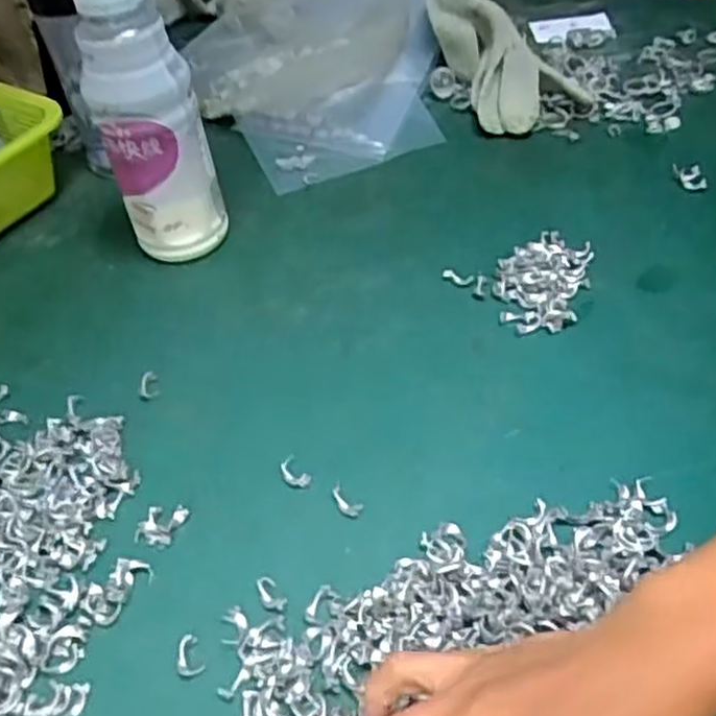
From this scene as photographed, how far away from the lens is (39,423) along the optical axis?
47.2 cm

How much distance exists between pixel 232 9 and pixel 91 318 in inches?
16.18

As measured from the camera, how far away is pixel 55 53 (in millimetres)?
606

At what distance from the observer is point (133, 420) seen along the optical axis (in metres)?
0.473

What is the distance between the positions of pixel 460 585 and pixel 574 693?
0.362 feet

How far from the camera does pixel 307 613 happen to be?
377 mm

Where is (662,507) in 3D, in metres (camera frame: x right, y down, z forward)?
(0.151, 0.074, 0.393)

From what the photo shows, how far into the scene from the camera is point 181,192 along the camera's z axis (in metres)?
0.536

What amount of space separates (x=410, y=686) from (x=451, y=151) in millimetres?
466

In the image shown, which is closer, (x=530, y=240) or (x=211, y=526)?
(x=211, y=526)

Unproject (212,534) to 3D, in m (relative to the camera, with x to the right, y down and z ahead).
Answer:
(-0.076, 0.092, 0.415)

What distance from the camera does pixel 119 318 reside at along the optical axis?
54.4 cm

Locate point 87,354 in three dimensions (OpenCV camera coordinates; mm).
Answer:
(-177, -3, 522)

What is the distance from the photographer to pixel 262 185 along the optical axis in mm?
642

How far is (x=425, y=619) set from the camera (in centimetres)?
35.8

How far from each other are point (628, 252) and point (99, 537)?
0.382m

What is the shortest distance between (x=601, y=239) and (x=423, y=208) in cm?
13.4

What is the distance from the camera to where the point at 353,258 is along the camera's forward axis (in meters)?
0.567

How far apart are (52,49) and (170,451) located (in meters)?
0.349

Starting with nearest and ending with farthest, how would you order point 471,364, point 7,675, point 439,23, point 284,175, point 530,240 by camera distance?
point 7,675
point 471,364
point 530,240
point 284,175
point 439,23

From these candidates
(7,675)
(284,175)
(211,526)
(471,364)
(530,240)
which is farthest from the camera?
(284,175)

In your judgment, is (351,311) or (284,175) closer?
(351,311)

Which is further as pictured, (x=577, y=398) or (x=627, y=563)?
(x=577, y=398)
